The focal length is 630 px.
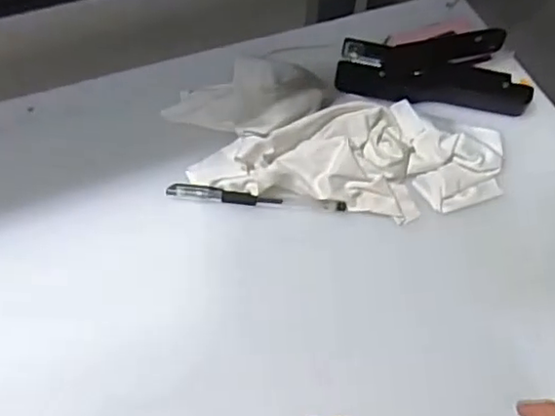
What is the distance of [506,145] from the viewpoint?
570 mm

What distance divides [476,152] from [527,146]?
52mm

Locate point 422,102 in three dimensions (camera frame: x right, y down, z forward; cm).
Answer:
(13.5, -9.8, 59.8)

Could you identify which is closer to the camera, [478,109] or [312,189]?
[312,189]

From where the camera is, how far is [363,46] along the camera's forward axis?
24.09 inches

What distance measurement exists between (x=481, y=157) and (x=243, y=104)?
0.689 feet

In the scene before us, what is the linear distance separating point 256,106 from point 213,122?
43 millimetres

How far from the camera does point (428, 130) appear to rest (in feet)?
1.81

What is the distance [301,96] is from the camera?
0.55m

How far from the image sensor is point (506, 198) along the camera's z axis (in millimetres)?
538

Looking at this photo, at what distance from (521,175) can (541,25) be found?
5.908ft

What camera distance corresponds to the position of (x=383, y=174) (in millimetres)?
530

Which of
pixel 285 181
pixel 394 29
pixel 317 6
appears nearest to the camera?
pixel 285 181

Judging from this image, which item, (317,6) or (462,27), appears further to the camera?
(317,6)

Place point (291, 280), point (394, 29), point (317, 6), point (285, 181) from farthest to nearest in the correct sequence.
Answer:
point (317, 6), point (394, 29), point (291, 280), point (285, 181)

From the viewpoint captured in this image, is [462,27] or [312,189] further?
[462,27]

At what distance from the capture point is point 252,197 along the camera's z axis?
20.61 inches

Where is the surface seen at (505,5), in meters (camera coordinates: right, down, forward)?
(0.745, -0.661, 2.120)

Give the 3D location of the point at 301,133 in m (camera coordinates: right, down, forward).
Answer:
(0.021, -0.064, 0.551)

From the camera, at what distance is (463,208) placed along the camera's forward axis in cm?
53.6

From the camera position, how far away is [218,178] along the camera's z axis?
0.54m

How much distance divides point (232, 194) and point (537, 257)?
0.821 feet
